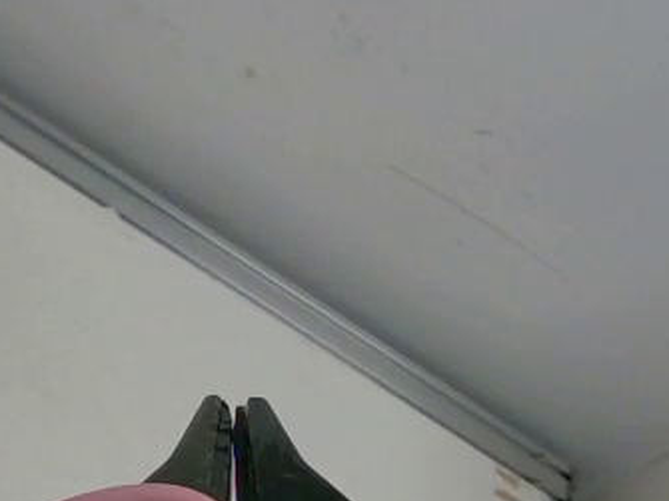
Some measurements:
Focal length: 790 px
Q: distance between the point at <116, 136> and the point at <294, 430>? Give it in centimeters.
about 30.3 cm
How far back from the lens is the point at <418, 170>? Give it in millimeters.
about 638 mm
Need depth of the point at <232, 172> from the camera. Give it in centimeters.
about 68.6 cm
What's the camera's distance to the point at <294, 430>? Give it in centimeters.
about 63.0 cm
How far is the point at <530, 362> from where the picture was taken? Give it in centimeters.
about 74.5 cm
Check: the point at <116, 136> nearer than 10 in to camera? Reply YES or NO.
NO
